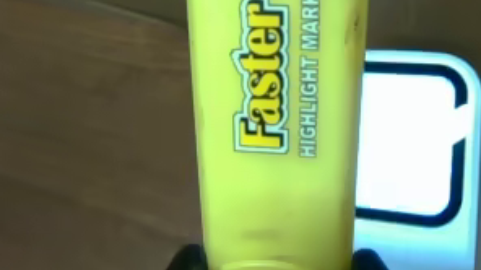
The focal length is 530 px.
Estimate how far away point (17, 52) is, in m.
0.515
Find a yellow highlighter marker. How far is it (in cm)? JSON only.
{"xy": [278, 36], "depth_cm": 7.0}
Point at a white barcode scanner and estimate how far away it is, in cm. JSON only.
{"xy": [418, 158], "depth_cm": 28.5}
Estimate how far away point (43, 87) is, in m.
0.482
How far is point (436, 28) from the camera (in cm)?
34.6
